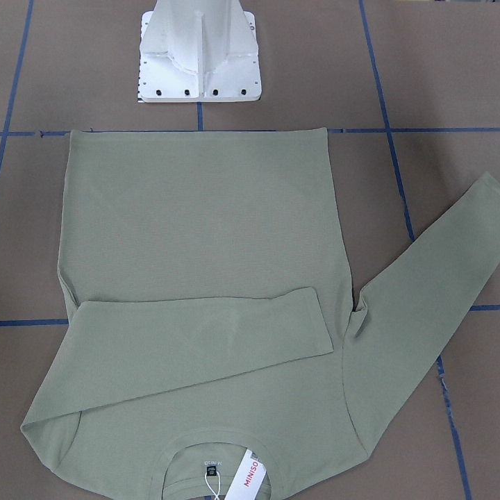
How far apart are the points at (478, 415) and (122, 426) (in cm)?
57.4
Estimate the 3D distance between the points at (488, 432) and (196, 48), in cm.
87.6
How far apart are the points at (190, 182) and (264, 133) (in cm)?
19.4
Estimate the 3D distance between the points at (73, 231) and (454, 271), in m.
0.709
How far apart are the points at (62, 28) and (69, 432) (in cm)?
88.9
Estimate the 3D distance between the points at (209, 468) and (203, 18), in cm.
80.1
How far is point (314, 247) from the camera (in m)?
0.896
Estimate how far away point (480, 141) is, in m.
1.017
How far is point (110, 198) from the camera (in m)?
0.919
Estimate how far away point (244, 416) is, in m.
0.766
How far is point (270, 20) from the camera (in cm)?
113.6
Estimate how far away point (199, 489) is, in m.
0.719
